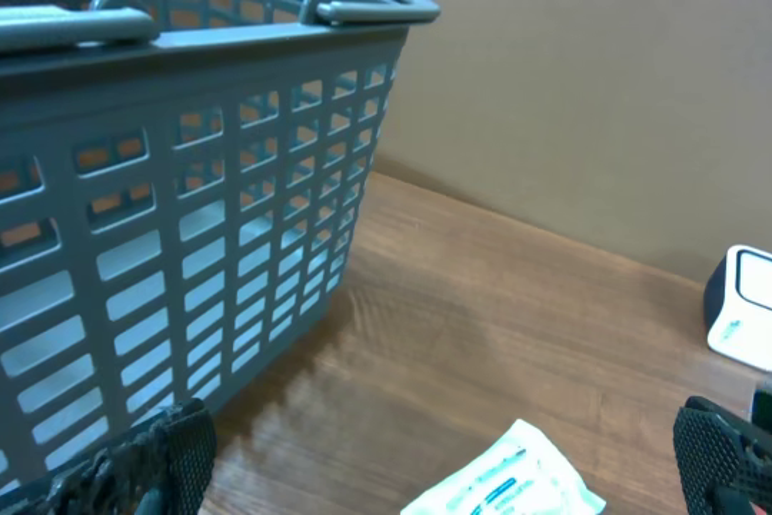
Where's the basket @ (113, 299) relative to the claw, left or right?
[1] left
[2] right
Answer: 1
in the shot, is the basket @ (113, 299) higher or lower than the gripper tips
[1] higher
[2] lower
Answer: 1
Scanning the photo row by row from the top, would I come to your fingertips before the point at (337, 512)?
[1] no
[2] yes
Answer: 2
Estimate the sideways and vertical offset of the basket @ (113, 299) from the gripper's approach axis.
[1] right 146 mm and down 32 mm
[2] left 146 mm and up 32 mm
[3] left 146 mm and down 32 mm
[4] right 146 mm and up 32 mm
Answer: 3
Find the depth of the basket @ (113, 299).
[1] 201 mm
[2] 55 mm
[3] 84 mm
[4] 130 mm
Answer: 1
